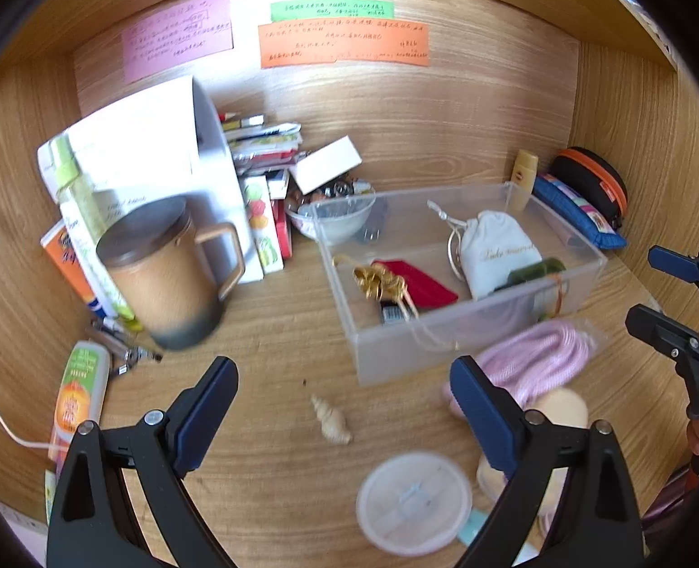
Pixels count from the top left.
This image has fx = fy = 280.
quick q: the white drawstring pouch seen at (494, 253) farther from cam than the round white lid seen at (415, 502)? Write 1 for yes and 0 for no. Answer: 1
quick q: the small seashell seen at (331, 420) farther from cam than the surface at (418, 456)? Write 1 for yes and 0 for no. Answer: 1
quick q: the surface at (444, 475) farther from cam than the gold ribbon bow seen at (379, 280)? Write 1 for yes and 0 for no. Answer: 0
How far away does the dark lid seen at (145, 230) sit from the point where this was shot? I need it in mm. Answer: 163 mm
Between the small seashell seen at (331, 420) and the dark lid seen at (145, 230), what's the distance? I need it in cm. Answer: 19.1 cm
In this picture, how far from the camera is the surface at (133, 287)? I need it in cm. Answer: 16.1 cm
